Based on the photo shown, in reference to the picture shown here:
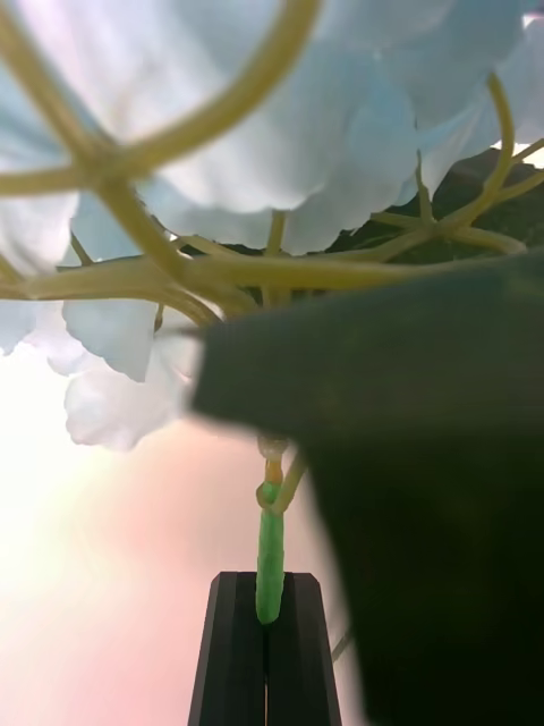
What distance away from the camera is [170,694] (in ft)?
0.910

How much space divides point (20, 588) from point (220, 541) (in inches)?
4.84

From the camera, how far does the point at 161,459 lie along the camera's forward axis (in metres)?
0.279

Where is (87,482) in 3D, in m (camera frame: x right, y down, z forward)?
(-0.112, 0.074, 0.273)

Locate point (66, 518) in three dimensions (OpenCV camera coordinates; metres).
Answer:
(-0.125, 0.096, 0.271)

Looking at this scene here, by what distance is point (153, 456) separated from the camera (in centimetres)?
27.8

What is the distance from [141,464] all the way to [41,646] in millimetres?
125

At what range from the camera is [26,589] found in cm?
26.8

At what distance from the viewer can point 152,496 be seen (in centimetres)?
27.8

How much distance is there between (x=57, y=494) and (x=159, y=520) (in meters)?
0.064

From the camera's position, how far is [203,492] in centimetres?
28.2

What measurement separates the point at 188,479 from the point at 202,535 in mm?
37

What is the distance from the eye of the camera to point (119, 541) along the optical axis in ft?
0.902

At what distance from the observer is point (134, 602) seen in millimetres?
275

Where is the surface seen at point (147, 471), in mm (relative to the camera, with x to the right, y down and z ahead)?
(-76, 68, 278)

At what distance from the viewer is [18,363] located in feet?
0.882

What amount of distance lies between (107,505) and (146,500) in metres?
0.024

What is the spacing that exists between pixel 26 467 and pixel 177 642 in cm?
14.4
